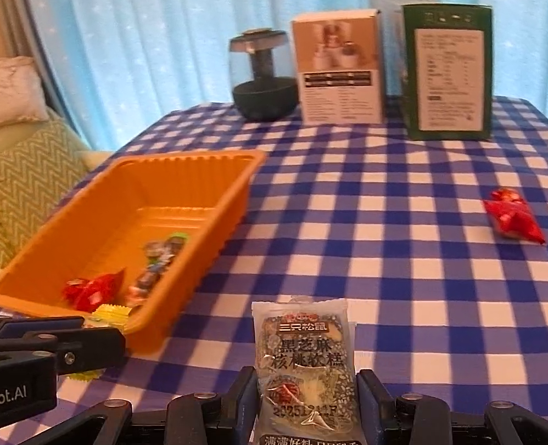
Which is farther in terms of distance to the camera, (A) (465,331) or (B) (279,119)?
(B) (279,119)

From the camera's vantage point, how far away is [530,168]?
0.459m

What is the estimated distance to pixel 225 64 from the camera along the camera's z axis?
108.0 cm

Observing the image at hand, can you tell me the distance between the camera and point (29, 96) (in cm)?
126.2

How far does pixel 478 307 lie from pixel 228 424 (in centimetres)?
27.4

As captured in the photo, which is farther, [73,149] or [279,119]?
[73,149]

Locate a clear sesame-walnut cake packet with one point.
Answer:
(306, 383)

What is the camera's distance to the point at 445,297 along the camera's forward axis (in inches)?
12.32

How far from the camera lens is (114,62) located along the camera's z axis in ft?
4.156

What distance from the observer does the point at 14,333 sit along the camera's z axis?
158 millimetres

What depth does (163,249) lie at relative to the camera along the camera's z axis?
0.379 meters

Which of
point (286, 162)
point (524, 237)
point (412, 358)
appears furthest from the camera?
point (286, 162)

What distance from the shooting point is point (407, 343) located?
282 mm

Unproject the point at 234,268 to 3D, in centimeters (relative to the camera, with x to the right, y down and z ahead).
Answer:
(-3.8, 4.3, 39.4)

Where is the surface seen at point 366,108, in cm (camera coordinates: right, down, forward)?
(14.7, -19.0, 64.4)

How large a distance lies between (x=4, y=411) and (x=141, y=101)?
1354mm

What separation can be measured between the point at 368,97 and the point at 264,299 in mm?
423

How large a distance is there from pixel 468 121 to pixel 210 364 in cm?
48.0
